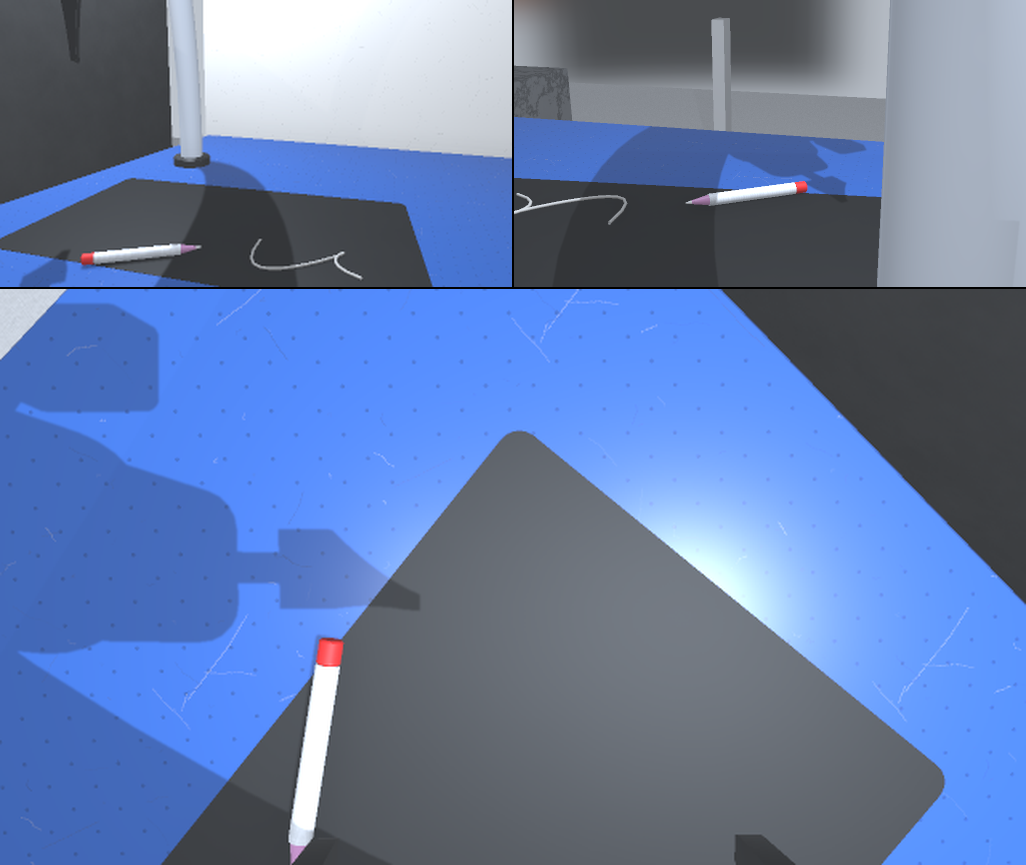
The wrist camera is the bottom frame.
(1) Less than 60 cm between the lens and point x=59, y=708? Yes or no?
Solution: yes
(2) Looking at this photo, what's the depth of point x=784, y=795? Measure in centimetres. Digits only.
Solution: 37.6
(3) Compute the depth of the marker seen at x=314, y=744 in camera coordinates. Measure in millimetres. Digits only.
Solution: 358
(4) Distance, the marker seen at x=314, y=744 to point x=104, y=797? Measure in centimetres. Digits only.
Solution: 12.8
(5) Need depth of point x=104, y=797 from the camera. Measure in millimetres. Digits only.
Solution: 371
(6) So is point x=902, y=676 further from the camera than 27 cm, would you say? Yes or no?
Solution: yes
